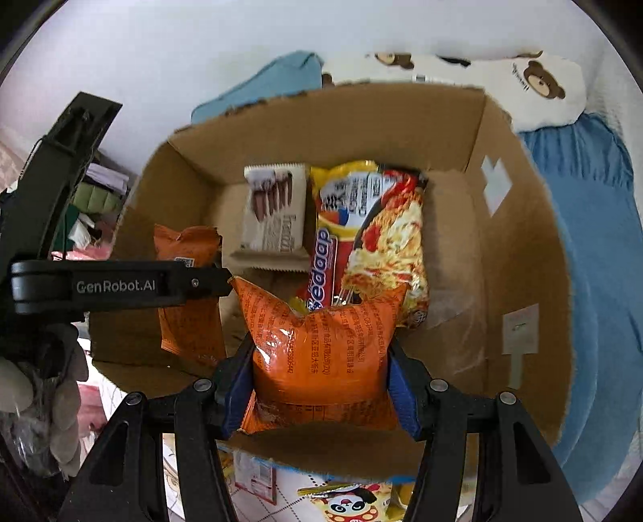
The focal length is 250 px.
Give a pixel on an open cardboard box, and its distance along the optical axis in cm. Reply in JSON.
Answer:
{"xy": [519, 257], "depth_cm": 13.0}

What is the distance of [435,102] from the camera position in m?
0.156

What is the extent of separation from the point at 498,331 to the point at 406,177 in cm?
14.8

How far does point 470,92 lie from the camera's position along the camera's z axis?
135mm

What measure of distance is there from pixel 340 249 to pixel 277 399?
0.384 ft

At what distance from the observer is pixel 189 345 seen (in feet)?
0.516

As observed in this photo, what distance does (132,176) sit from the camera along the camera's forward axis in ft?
4.769

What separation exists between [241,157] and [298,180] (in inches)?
3.09

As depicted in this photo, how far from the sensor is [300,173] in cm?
23.2

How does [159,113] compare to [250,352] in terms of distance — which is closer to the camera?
[250,352]

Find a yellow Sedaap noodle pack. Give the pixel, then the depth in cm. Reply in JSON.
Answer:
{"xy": [378, 237], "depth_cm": 17.6}

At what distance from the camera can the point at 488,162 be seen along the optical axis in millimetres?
163

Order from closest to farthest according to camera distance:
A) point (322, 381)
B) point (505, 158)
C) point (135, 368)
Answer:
point (322, 381) → point (505, 158) → point (135, 368)

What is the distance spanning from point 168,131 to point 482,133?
59.35 inches

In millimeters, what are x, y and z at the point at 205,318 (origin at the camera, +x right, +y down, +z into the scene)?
(-80, 33, 159)

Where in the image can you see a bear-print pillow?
[535, 84]

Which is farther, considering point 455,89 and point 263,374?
point 455,89

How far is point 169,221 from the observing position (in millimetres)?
239

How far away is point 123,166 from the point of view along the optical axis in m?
1.304

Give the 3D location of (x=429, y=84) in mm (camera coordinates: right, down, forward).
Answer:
(88, -151, 142)

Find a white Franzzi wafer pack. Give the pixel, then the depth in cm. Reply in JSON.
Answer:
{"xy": [275, 213], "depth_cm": 22.0}

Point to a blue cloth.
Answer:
(595,249)
